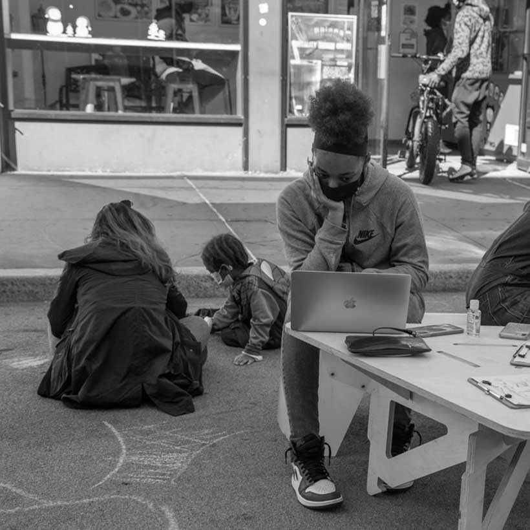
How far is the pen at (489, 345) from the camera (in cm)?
311.8
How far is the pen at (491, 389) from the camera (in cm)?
258.6
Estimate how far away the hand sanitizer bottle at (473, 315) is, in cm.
323.8
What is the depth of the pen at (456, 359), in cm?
293.4
